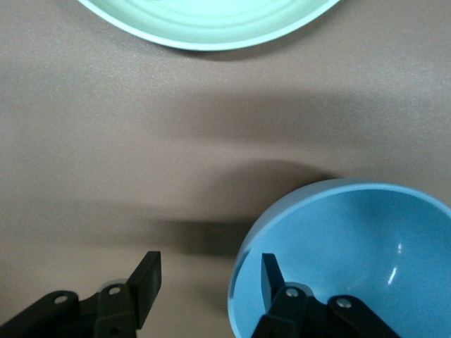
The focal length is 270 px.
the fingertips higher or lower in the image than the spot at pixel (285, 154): Lower.
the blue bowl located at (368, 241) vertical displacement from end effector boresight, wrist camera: Up 0.011 metres.
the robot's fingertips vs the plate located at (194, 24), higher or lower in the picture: Lower.
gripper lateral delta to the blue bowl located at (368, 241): Right 0.110 metres.
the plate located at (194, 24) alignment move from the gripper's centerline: Left 0.008 metres, then up 0.145 metres.
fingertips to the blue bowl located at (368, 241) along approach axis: 0.029 metres.
